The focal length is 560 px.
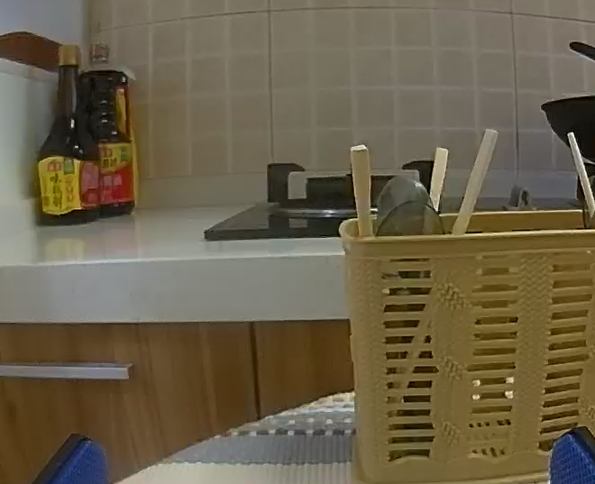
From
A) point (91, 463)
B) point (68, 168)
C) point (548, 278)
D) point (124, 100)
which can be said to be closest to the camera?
point (91, 463)

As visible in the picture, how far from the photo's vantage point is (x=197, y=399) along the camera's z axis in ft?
1.470

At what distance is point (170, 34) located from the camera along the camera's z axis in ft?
3.201

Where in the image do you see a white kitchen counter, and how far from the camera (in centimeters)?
(61, 265), 42.1 centimeters

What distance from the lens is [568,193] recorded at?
37.82 inches

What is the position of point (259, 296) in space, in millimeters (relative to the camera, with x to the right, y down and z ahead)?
(-29, 41, 411)

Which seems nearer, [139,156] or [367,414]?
[367,414]

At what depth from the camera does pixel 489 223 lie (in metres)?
0.322

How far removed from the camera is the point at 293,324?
0.424 m

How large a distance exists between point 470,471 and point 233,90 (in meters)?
0.840

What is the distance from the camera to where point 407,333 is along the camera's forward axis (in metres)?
0.268

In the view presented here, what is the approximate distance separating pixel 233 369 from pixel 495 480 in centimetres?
23.5

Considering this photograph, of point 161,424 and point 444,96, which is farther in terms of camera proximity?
point 444,96

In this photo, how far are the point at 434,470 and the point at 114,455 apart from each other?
12.21 inches

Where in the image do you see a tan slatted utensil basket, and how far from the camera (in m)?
[512, 355], 0.264 m

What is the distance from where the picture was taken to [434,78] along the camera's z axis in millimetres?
958

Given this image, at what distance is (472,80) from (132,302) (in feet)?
2.549

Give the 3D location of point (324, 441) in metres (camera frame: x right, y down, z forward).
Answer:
(0.017, 0.130, 0.347)

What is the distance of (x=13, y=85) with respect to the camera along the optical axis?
0.733 metres
